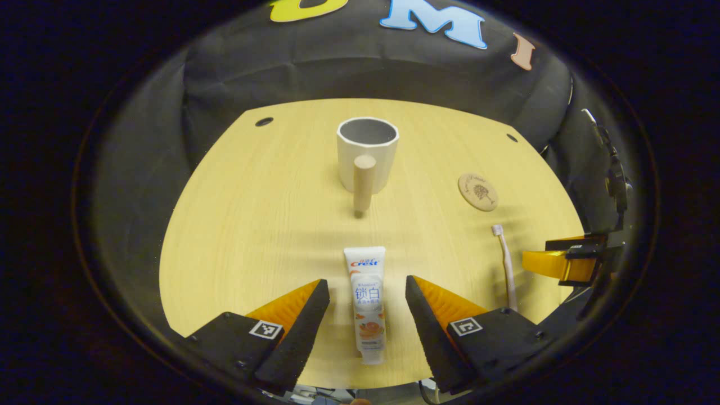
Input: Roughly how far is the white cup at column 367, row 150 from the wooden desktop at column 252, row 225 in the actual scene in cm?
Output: Estimated: 21.5 centimeters.
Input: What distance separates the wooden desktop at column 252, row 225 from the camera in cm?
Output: Its depth is about 24.7 centimeters.
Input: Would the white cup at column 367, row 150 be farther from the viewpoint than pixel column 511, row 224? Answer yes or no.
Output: No
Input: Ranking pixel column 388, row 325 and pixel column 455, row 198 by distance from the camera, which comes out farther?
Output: Pixel column 455, row 198 sits farther back.
